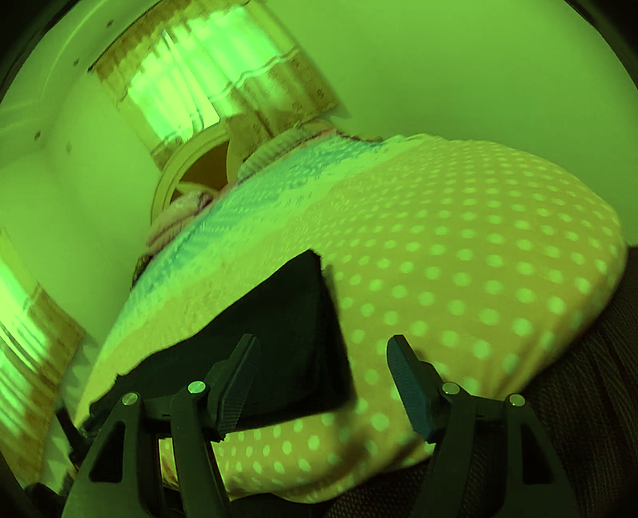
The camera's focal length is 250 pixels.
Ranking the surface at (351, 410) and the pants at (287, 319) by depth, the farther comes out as the pants at (287, 319).
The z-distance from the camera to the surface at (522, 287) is 104 millimeters.
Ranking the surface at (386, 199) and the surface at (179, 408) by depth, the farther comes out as the surface at (386, 199).
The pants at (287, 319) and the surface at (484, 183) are 212 millimeters apart.
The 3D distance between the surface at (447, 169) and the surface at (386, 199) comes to 83 millimeters.
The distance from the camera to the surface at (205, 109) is 1447 millimeters.
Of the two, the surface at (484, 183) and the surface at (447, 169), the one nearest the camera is the surface at (484, 183).
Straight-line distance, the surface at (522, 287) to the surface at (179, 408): 169 millimeters.
